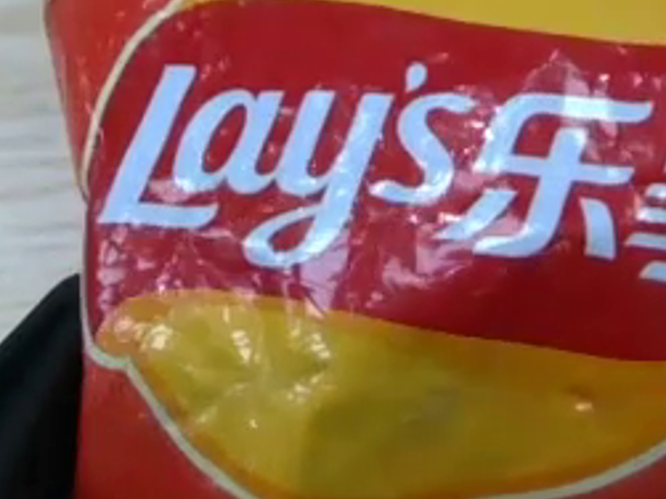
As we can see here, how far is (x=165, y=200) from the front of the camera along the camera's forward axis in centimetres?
9.5

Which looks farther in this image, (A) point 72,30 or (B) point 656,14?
(A) point 72,30

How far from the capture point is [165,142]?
9.7 cm

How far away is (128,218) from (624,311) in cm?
5.3

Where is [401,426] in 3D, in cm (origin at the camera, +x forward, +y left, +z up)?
(8.5, -0.7, -1.8)

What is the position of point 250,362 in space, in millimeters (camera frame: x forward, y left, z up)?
(87, 8, -12)

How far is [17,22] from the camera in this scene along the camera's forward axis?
0.704 ft

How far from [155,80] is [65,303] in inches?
1.18

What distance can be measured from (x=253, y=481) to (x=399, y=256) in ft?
0.087

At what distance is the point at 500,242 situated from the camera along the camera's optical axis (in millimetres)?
84

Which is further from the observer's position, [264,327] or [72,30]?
[72,30]

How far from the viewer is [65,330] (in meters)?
0.105

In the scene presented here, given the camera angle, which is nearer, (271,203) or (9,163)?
(271,203)

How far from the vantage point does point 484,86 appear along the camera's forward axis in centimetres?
8.9

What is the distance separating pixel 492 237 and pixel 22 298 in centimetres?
14.1

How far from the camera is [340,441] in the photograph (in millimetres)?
85

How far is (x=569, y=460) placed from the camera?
85 millimetres

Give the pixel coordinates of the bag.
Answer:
[449,463]
